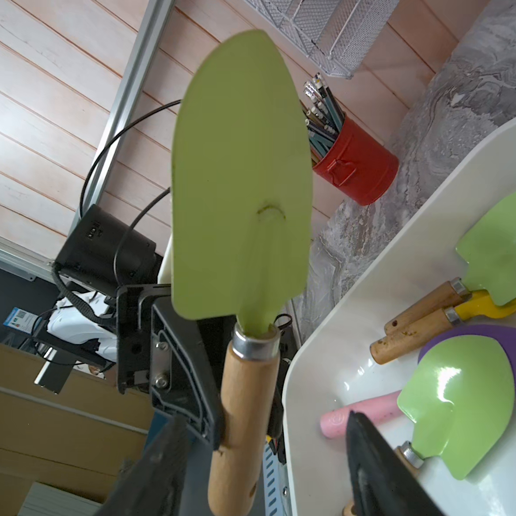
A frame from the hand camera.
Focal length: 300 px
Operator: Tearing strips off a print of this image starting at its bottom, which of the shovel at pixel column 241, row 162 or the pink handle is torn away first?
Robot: the pink handle
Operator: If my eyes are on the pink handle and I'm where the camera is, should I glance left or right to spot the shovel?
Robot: left
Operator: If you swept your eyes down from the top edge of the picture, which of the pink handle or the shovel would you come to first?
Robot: the shovel
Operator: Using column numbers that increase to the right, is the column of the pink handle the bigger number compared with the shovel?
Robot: yes
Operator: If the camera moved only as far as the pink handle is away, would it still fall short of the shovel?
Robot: no
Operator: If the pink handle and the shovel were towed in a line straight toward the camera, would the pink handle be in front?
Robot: no
